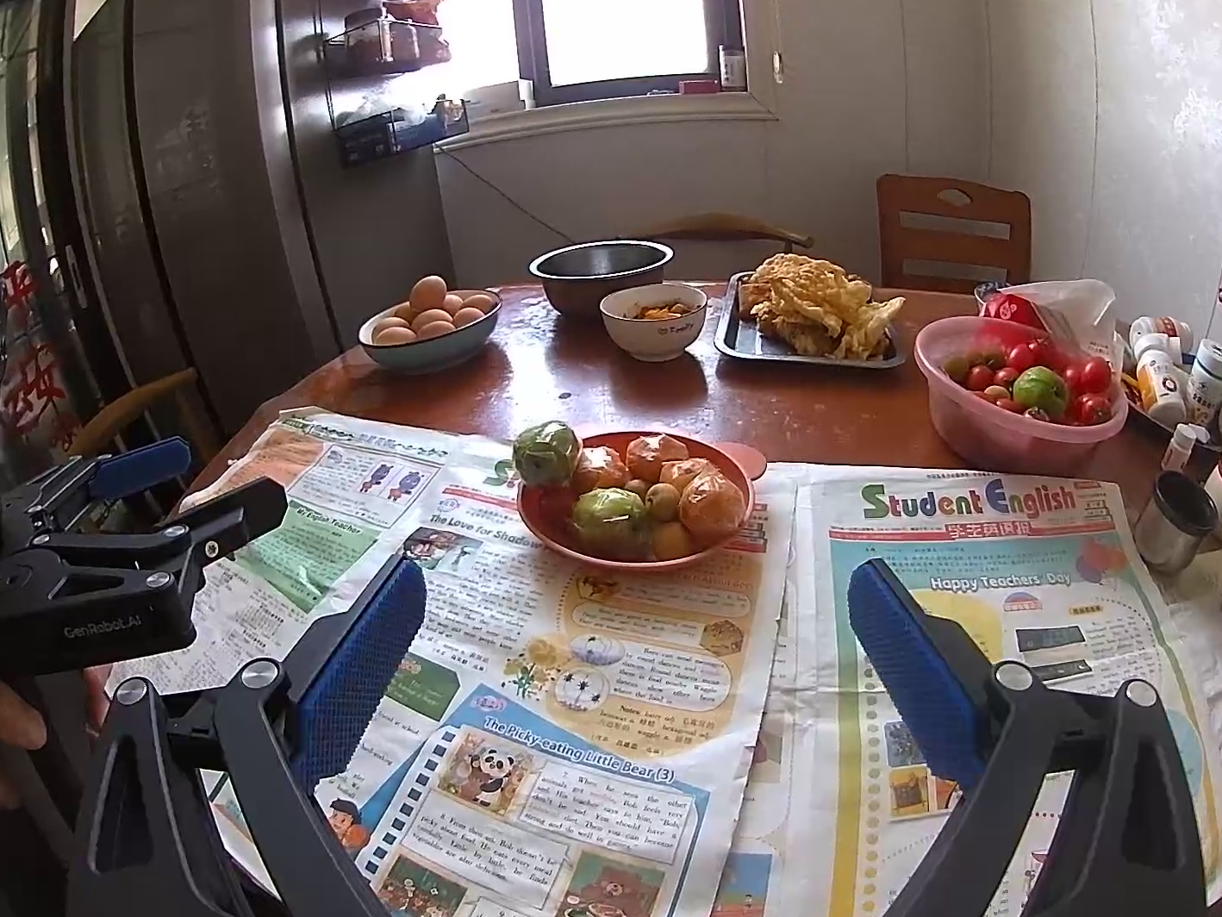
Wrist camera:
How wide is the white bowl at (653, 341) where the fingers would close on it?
About 4.1 in.
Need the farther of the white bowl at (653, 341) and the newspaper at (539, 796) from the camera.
The white bowl.
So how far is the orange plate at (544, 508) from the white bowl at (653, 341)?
About 9.7 in.
